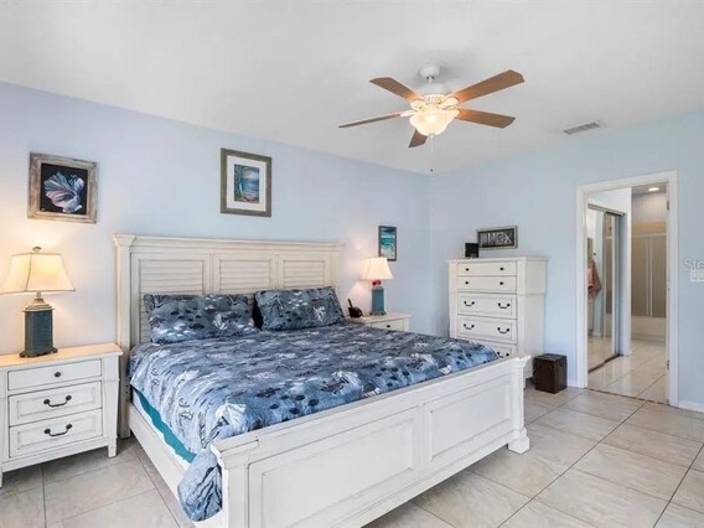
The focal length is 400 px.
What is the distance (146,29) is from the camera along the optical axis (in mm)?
2177

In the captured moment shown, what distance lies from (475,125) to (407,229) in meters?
1.85

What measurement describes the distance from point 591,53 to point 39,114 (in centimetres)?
372

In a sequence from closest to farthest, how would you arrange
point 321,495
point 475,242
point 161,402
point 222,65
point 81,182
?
1. point 321,495
2. point 161,402
3. point 222,65
4. point 81,182
5. point 475,242

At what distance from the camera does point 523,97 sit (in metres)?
3.00

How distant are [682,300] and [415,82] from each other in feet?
9.73

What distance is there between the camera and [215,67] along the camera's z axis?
8.47ft

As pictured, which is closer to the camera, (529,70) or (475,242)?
(529,70)

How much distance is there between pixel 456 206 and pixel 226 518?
4.53 meters

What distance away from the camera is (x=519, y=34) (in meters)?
2.21

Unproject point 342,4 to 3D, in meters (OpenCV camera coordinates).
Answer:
(-0.05, -1.28, 1.97)

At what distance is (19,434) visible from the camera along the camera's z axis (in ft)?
7.89

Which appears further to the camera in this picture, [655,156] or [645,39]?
[655,156]

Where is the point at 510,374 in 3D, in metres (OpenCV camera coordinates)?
(1.06, 0.74, 2.66)

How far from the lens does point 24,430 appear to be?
2421 mm

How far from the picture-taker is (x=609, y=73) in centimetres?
266

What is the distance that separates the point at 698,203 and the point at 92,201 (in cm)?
490

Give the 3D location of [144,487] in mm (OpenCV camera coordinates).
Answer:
(-1193, 1287, 2324)

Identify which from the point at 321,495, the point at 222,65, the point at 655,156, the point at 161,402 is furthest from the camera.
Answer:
the point at 655,156

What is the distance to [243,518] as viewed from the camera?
1450mm

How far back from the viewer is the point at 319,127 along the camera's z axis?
3.64 metres

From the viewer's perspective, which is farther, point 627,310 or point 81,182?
point 627,310

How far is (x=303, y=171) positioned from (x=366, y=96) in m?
1.44
